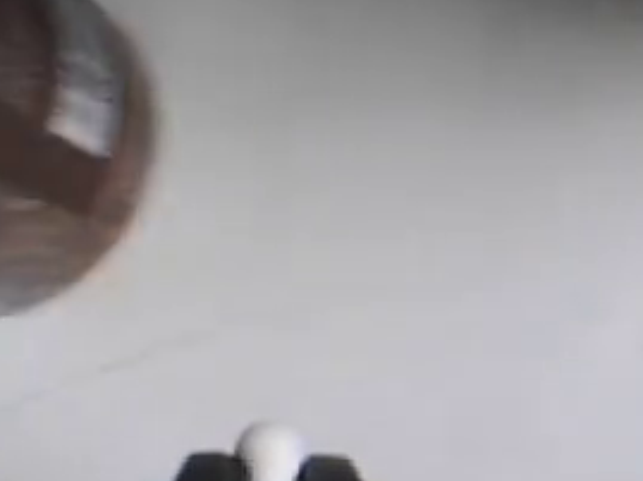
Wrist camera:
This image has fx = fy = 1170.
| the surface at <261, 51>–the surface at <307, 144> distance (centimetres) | 2.3 |
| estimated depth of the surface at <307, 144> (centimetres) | 23.0 |
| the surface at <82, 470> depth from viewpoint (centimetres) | 23.2 |
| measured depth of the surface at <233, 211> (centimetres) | 23.3 |
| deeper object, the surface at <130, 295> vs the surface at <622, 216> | surface at <130, 295> |
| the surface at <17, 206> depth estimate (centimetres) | 21.1 |
